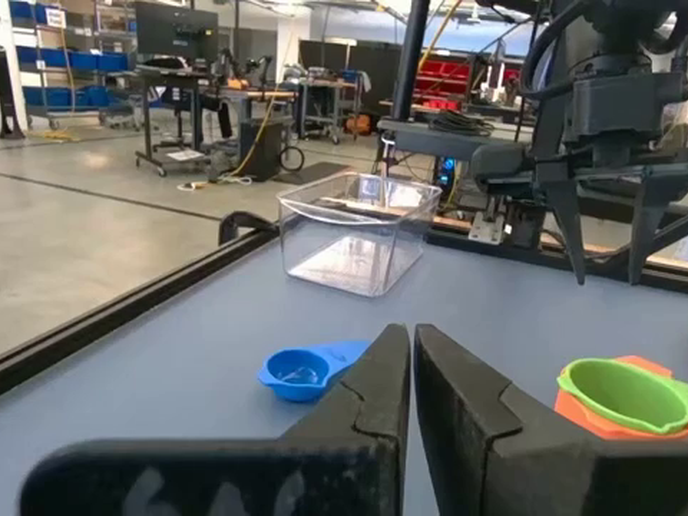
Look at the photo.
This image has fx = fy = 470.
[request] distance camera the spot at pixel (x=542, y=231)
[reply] 72.7 centimeters
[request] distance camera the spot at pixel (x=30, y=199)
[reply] 333.5 centimeters
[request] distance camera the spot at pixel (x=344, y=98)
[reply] 484.6 centimeters
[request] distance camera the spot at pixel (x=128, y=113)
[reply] 516.8 centimeters
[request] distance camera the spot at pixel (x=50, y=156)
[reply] 446.7 centimeters
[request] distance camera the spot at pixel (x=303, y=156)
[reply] 426.3 centimeters
